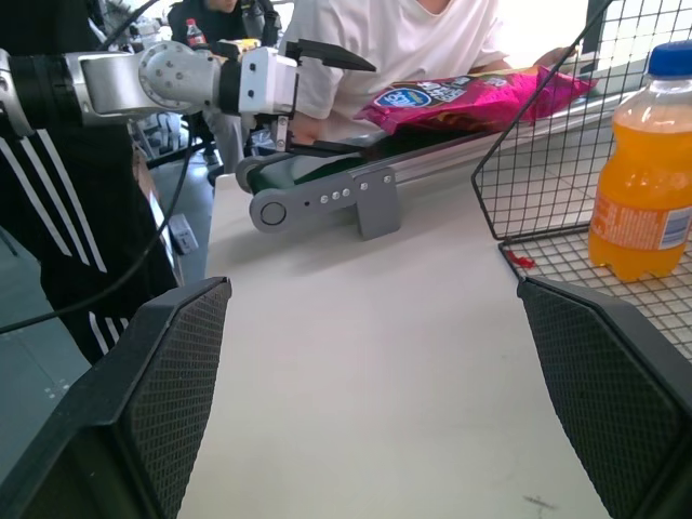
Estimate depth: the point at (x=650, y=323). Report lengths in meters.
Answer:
0.069 meters.
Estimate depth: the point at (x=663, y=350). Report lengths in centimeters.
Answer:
6.4 centimeters.
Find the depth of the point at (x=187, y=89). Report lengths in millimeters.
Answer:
363 millimeters.
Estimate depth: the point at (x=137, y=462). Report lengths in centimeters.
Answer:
5.8 centimeters.
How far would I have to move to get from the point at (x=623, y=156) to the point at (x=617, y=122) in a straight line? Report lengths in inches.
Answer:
0.9 inches.
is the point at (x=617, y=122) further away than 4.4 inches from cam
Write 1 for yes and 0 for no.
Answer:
1
